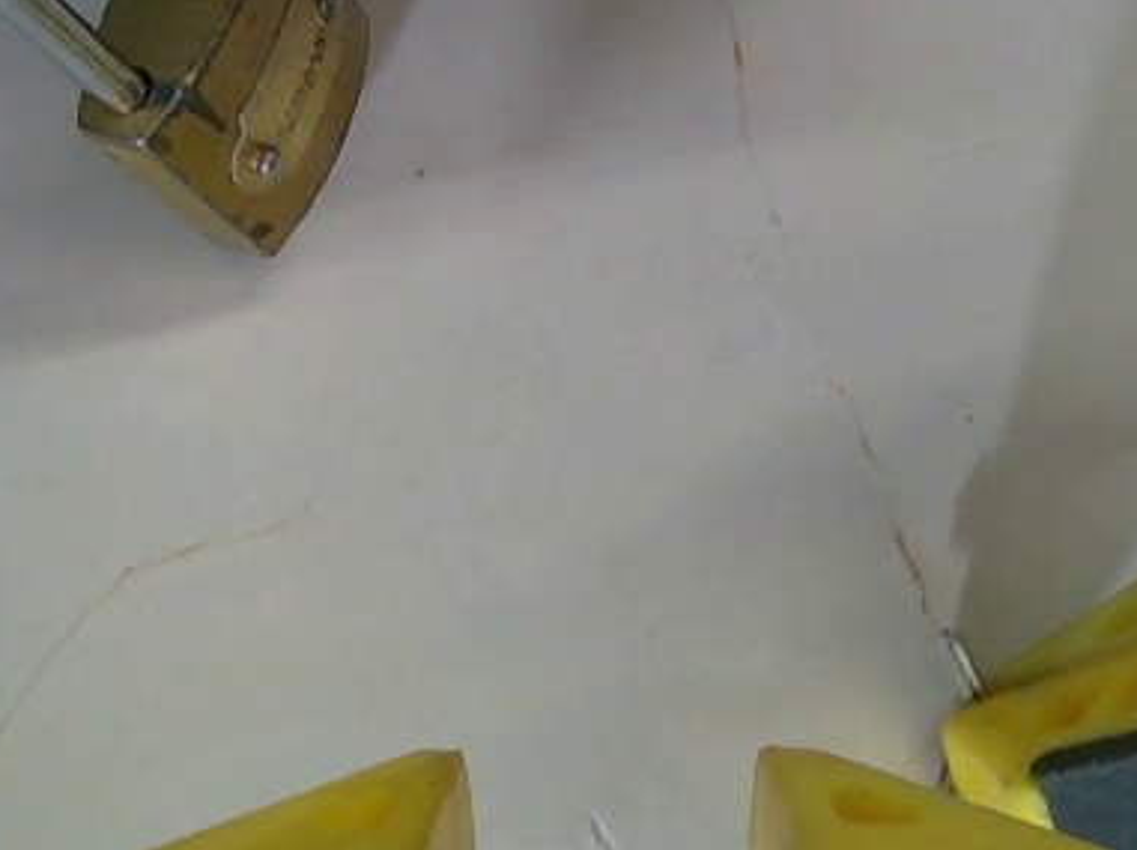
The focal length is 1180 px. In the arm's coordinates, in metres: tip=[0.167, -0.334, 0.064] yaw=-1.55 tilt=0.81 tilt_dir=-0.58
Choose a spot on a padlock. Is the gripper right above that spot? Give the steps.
Padlock: pixel (234, 64)
Spot straight below the gripper: (417, 741)
Offset right in the picture ≈ -0.029 m
Offset up in the picture ≈ 0.064 m
Picture right, in the arm's axes = (cos(yaw), sin(yaw)) = (cos(-1.55), sin(-1.55)) = (0.021, -1.000)
Picture up, in the arm's axes = (-sin(yaw), cos(yaw)) = (1.000, 0.021)
Move = offset right × picture right + offset up × picture up = -0.029 × (0.021, -1.000) + 0.064 × (1.000, 0.021) = (0.063, 0.030) m
New position = tip + move = (0.167, -0.334) + (0.063, 0.030) = (0.230, -0.304) m
Distance to move = √(0.063² + 0.030²) = 0.070 m
Lined up (within 0.02 m)? 0.070 ≥ 0.02, so no
